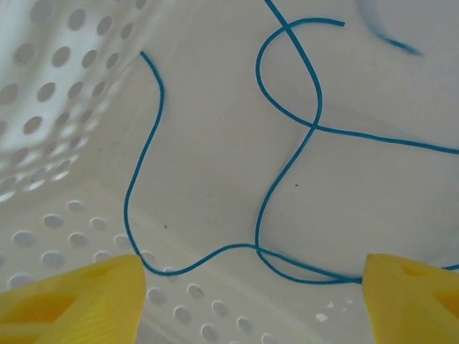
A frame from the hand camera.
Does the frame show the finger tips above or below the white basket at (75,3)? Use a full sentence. The finger tips appear below the white basket at (75,3) in the frame.
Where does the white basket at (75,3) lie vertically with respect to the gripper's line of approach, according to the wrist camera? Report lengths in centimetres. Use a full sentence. Relative to where the jaws point in the wrist view, the white basket at (75,3) is 6.4 centimetres up.
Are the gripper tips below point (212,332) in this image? No.
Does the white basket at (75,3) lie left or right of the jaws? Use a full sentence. To bring the tool in line with the white basket at (75,3), nudge it left.
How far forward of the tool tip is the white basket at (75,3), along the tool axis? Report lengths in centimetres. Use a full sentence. Ignoring sideways offset, the white basket at (75,3) is ahead of the fingertips along the tool axis by 5.5 centimetres.
